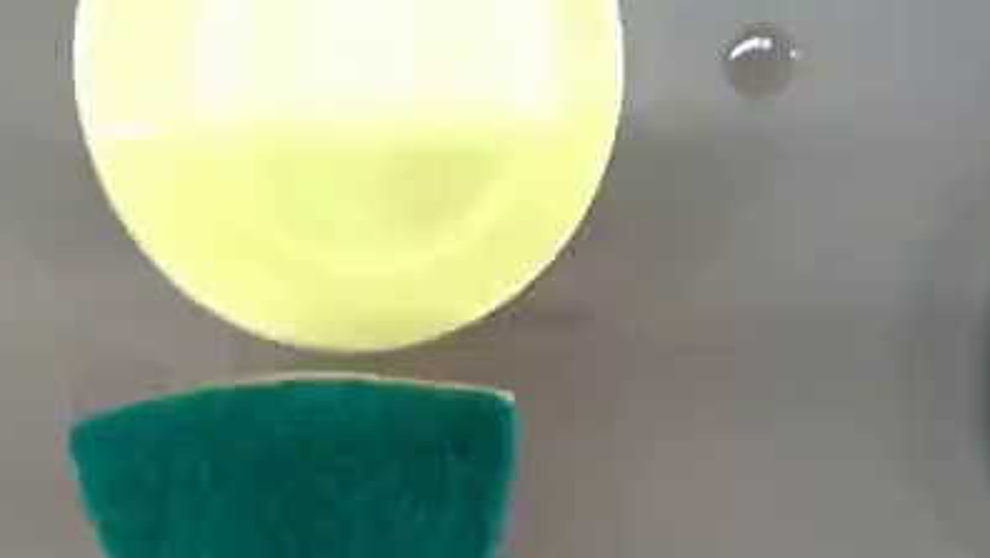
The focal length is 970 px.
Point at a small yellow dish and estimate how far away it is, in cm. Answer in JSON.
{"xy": [351, 61], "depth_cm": 24.4}
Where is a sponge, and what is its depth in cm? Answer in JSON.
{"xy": [301, 524], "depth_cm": 13.2}
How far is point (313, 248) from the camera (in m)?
0.254
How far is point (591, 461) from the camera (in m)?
0.281
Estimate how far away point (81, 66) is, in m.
0.212
